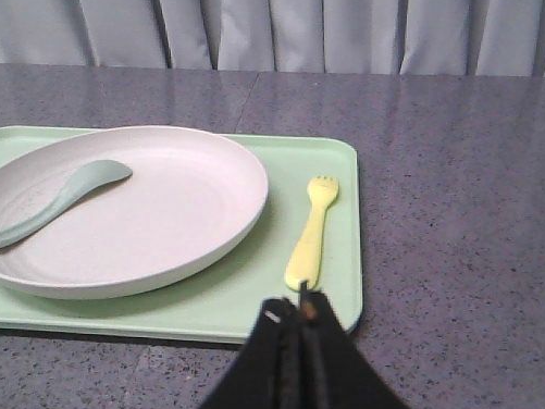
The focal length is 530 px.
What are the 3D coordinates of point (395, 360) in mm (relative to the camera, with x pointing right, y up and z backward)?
(70, -89, -309)

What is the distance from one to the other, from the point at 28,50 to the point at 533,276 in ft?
2.39

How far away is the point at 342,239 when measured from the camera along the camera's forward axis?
40.3cm

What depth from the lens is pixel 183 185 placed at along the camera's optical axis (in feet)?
1.54

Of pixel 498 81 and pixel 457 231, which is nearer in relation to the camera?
pixel 457 231

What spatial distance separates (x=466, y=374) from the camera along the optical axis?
299mm

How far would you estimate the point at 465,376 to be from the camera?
298 millimetres

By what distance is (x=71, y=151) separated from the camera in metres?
0.49

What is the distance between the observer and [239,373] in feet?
0.27

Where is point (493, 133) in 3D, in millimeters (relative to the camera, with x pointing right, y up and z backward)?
(234, 75, -562)

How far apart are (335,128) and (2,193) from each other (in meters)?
0.33

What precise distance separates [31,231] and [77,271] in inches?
2.40

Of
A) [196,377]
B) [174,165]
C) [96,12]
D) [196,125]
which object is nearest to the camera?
[196,377]

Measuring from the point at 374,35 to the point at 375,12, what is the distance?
0.098 ft

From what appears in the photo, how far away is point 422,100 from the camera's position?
643 millimetres

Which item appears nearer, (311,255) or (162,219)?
(311,255)

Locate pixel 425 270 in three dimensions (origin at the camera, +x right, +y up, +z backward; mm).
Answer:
(108, -46, -375)

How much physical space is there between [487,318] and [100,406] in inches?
9.13

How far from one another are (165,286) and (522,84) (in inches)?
21.62

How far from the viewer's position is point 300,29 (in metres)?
0.72

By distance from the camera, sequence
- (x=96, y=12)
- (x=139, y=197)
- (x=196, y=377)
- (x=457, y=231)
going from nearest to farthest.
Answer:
(x=196, y=377), (x=457, y=231), (x=139, y=197), (x=96, y=12)

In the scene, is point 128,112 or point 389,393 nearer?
point 389,393

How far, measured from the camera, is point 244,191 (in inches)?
17.36
